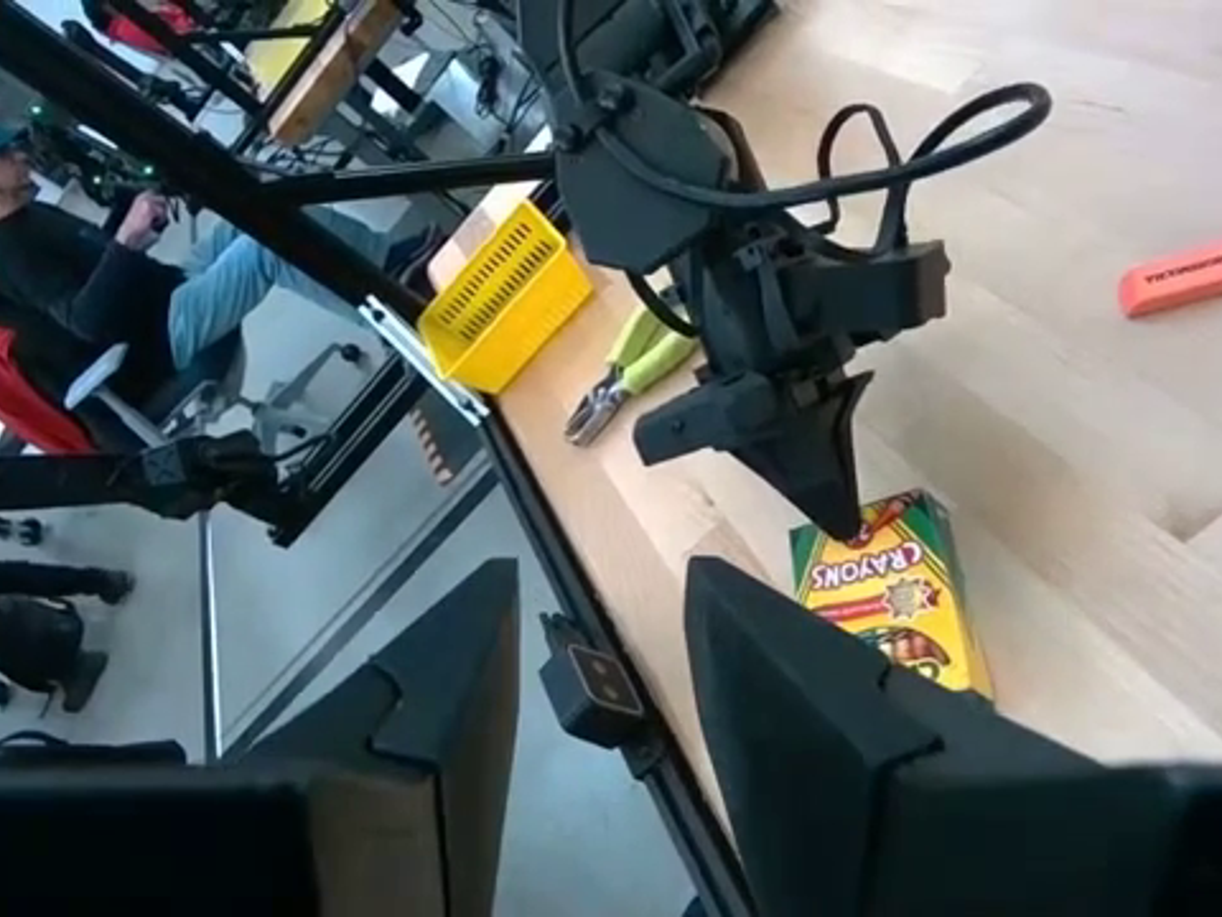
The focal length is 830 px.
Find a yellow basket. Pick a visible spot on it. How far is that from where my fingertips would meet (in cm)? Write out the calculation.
Where the fingertips would meet: at (613, 592), depth ≈ 10.9 cm
Yellow basket: at (472, 319), depth ≈ 76.0 cm
Forward = object depth - fingertip depth = 76.0 - 10.9 = 65.1 cm
Right of the fingertips ≈ -6.6 cm
Down from the fingertips ≈ -13.9 cm
Distance = √(forward² + right² + down²) = √(65.1² + (-6.6)² + (-13.9)²) = 66.9 cm
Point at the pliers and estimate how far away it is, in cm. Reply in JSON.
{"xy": [635, 378], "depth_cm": 58.7}
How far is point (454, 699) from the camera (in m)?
0.07
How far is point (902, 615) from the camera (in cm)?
36.8
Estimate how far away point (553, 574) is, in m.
0.57
